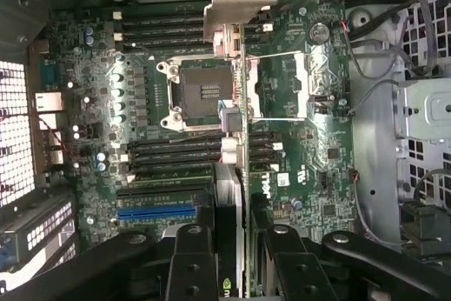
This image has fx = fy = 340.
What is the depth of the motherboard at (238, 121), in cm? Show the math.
Physical size ≈ 29.0 cm
Opposite edges: (57, 130), (349, 117)
Size in pixels = √((349 - 57)² + (130 - 117)²) = 292 px
Depth = focal length · physical size / size in pixels = 340 · 29.0 / 292 = 33.8 cm
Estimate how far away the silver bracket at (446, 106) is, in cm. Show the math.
Physical size ≈ 4.8 cm
Opposite edges: (446, 78), (446, 137)
Size in pixels = 137 - 78 = 59 px
Depth = focal length · physical size / size in pixels = 340 · 4.8 / 59 = 27.7 cm
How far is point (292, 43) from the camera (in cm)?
34.6
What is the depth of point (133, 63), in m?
0.341
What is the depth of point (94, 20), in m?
0.340
